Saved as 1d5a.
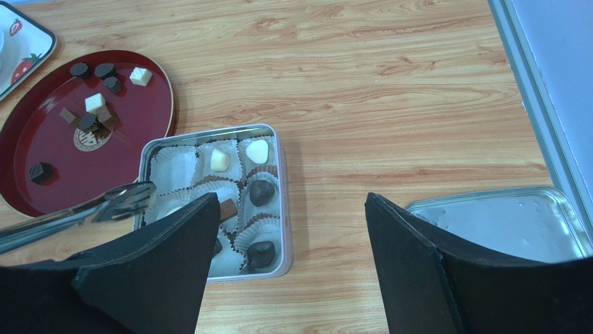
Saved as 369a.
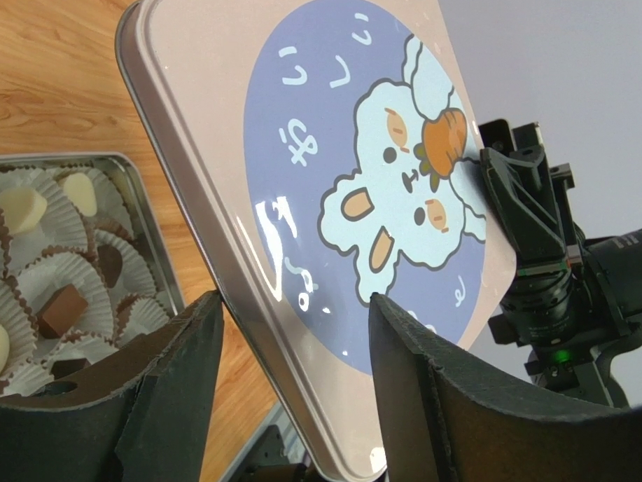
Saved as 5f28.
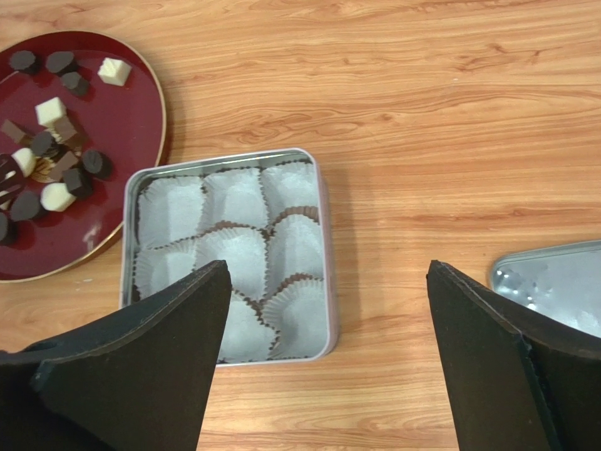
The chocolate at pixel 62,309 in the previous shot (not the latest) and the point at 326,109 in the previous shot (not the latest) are 237 mm apart.
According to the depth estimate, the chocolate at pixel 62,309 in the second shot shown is 295 mm from the camera.
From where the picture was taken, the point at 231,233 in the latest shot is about 379 mm away.
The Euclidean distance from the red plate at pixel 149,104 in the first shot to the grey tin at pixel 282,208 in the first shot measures 307 mm.
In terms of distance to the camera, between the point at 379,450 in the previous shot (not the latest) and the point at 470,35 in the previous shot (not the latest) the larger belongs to the point at 470,35 in the previous shot (not the latest).
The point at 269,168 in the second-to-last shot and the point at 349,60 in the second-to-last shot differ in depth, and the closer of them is the point at 269,168 in the second-to-last shot.
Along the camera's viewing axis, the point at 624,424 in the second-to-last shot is 40 mm out.
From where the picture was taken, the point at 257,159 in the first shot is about 395 mm away.
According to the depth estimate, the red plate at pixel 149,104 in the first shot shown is 488 mm from the camera.
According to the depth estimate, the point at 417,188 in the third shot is 388 mm from the camera.
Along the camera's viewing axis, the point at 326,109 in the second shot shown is 166 mm out.
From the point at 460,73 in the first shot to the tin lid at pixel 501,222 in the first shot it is 216 mm.
